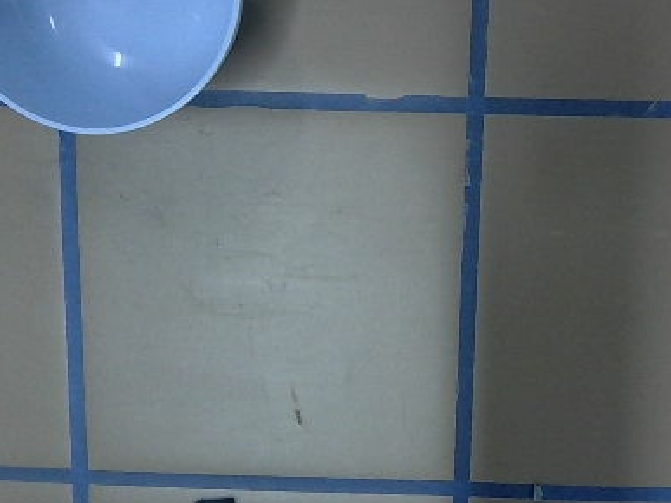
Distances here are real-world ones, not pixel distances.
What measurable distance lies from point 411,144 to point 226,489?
0.249m

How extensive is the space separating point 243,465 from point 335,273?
13.8 cm

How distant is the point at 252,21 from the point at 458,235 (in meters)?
0.173

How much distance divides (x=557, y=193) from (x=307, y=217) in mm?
149

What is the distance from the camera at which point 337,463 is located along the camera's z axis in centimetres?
51.4

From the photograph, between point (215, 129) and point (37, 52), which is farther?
point (215, 129)

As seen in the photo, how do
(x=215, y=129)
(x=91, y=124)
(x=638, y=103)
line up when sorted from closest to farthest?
(x=91, y=124)
(x=638, y=103)
(x=215, y=129)

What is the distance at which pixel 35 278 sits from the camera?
0.512 meters

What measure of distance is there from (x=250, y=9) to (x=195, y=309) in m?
0.183

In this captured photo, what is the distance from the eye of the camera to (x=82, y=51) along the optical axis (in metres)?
0.465

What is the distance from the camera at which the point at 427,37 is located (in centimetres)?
45.6

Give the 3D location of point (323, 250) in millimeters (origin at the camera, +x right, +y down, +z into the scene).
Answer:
(-7, -1, 488)

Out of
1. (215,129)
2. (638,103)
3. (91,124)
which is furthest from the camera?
(215,129)

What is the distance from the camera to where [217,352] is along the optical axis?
0.509 m

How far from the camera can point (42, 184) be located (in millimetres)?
500

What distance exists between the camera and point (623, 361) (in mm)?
480

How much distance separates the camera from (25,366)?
524 millimetres

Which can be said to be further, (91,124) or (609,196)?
(609,196)

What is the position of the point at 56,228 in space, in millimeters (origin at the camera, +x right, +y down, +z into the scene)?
(-167, -15, 504)

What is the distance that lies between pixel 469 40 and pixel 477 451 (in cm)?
25.2

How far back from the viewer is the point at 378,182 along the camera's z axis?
476 millimetres

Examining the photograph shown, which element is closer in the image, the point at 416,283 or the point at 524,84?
the point at 524,84

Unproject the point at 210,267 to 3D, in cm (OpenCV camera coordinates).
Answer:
(-7.5, 1.0, 49.9)
